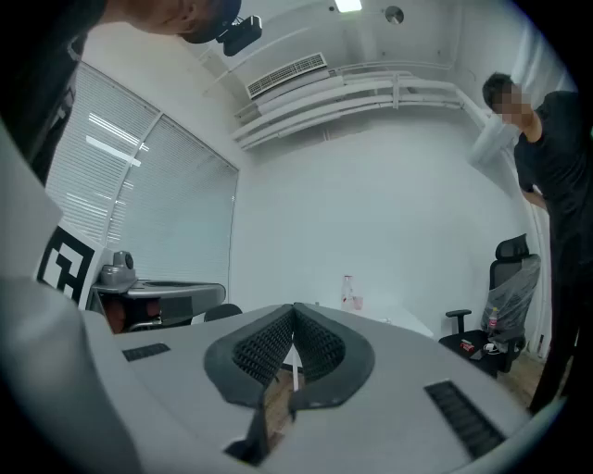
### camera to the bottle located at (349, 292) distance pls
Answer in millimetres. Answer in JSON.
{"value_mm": 1091}

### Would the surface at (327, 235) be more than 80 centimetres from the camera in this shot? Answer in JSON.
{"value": true}

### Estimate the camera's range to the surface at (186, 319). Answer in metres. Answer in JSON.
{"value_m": 0.112}

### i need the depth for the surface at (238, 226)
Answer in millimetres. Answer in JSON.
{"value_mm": 1578}

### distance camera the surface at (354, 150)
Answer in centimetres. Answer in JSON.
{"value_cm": 137.0}

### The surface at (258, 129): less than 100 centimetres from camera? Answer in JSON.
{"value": false}

